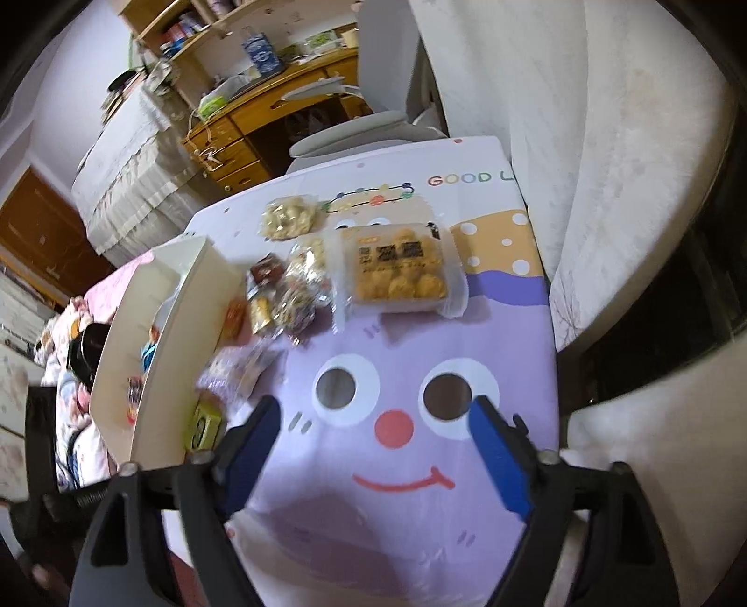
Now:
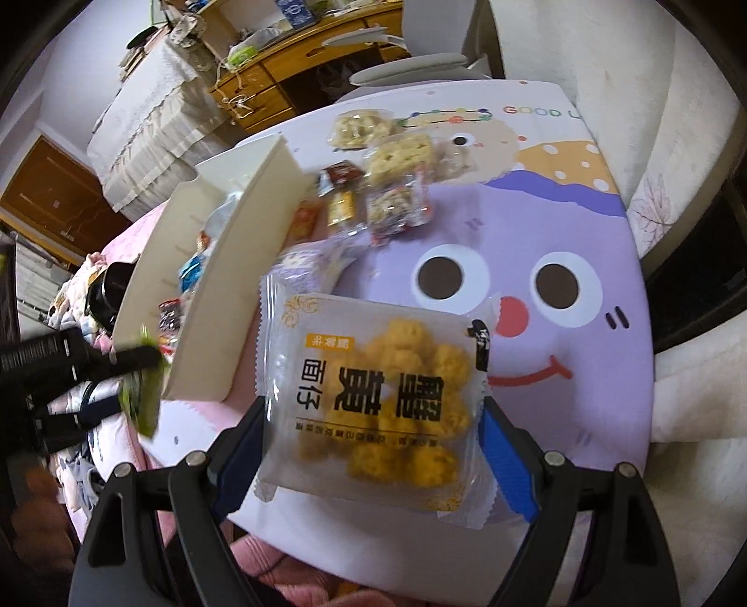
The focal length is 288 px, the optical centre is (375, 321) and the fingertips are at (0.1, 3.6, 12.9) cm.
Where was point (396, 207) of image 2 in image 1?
[297, 321]
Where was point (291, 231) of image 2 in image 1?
[223, 329]
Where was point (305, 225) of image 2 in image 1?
[231, 327]
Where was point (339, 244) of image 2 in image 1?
[254, 353]
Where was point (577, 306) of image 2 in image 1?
[467, 417]
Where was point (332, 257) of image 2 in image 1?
[247, 366]
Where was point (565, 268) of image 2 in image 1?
[459, 377]
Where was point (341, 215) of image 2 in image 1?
[260, 320]
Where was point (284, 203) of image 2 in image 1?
[215, 304]
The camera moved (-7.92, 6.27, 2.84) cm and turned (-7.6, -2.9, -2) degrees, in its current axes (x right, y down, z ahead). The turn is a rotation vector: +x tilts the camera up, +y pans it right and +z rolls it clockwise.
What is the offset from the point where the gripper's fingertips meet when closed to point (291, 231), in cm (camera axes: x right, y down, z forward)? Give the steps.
Same point in image 1: (223, 329)
Lens distortion: too large to triangulate
Depth by eye: about 31.0 cm
Right of the camera: about -9.7 cm
Down from the camera: about -10.4 cm
From the fingertips = (right, down, depth) - fingertips = (-9.7, -10.4, 31.0) - (0.1, 3.6, 12.9) = (-9.8, -14.0, 18.1) cm
Between the fingers? no
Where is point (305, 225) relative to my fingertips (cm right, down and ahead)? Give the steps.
Same point in image 1: (231, 327)
Lens distortion: too large to triangulate
Depth by eye: about 29.9 cm
Right of the camera: about -7.8 cm
Down from the camera: about -10.6 cm
From the fingertips = (right, down, depth) - fingertips = (-7.8, -10.6, 29.9) - (0.1, 3.6, 12.9) = (-7.9, -14.2, 17.0) cm
Between the fingers? no
